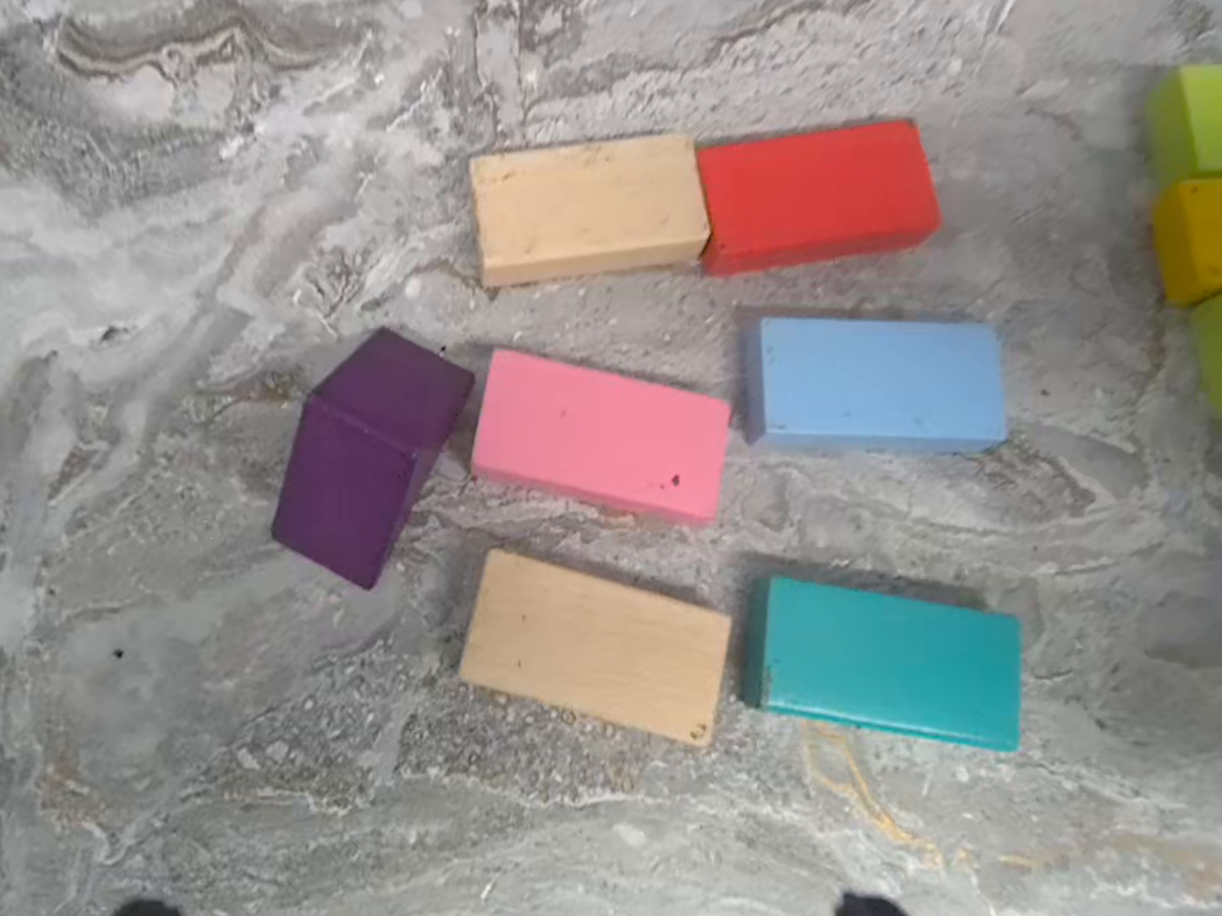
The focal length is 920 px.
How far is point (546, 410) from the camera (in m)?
0.22
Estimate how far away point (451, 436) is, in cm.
23.7
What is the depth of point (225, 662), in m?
0.22
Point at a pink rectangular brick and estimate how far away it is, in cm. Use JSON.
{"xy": [619, 441], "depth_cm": 22.3}
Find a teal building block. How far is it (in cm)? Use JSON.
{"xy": [855, 658], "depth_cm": 21.2}
